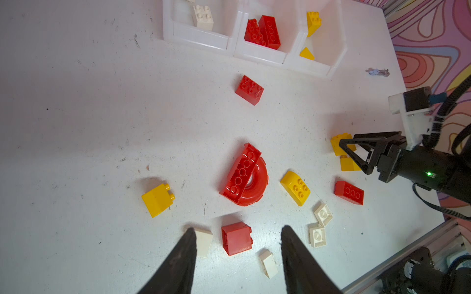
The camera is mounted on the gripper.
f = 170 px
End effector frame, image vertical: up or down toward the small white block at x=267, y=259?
Down.
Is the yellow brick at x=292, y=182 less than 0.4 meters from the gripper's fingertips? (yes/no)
Yes.
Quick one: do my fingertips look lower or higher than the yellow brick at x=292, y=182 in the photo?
Lower.
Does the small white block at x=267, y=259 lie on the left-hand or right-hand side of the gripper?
Right.
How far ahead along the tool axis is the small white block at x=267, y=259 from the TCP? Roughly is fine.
0.11 meters.
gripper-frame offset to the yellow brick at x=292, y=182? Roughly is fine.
0.11 meters to the right / 0.12 meters down / 0.19 meters forward.
